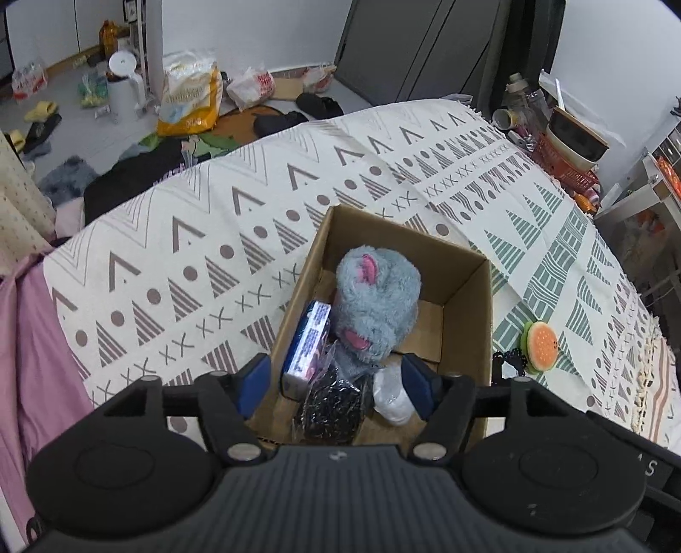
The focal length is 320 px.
1. the depth at the spot at [523, 294]? (in inches) Roughly is fine. Write numbers in words.
fourteen inches
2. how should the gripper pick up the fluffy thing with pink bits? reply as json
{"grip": "gentle", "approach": "from above", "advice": "close softly around the middle and lift straight up"}
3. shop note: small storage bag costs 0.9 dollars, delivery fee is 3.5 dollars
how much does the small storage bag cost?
the small storage bag costs 0.9 dollars.
4. What is the depth value of the spot at [85, 389]? (in inches) Roughly is fine. Write numbers in words.
nine inches
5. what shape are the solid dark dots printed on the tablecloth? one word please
round
6. Would the box near [468, 294] be more than 4.8 inches from the camera in this shot? Answer yes or no.
yes
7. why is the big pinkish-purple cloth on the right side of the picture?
it's actually on the left side
